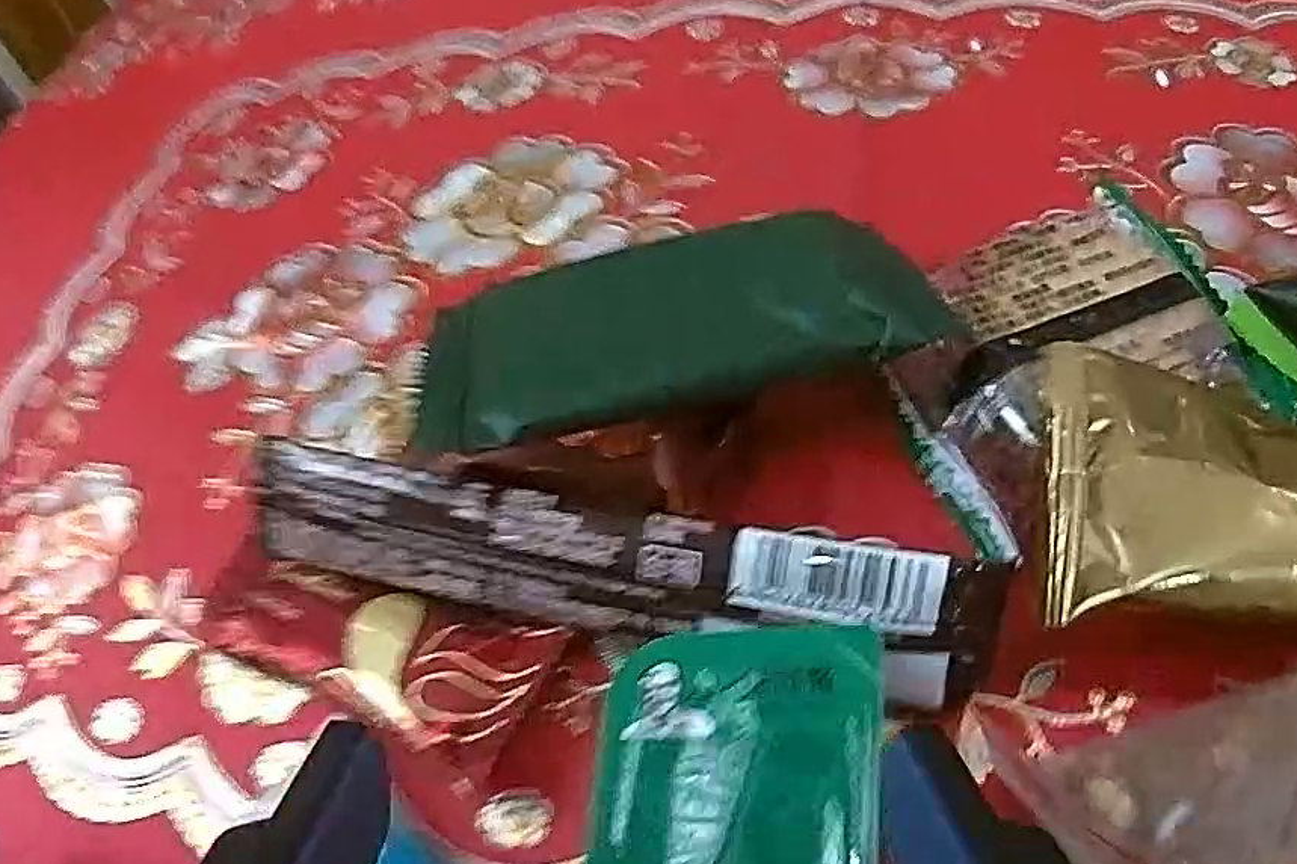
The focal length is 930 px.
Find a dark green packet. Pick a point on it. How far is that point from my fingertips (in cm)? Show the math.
Where the fingertips would meet: pixel (640, 747), depth: about 12.9 cm
Dark green packet: pixel (722, 313), depth: about 16.0 cm
Forward = object depth - fingertip depth = 16.0 - 12.9 = 3.1 cm
Right of the fingertips: about 1.4 cm
Down from the fingertips: about -6.7 cm
Distance = sqrt(forward^2 + right^2 + down^2) = sqrt(3.1^2 + 1.4^2 + (-6.7)^2) = 7.5 cm
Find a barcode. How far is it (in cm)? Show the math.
Position in the image: (823, 579)
Opposite edges: (731, 563), (943, 597)
Apparent size = sqrt((943 - 731)^2 + (597 - 563)^2) = 215 px
Actual size: about 3.3 cm
Depth = focal length * actual size / apparent size = 930 * 3.3 / 215 = 14.3 cm
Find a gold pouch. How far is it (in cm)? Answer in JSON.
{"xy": [1175, 497], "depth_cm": 12.1}
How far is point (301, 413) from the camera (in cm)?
22.2
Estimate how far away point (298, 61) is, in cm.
34.0
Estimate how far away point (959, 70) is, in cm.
23.0
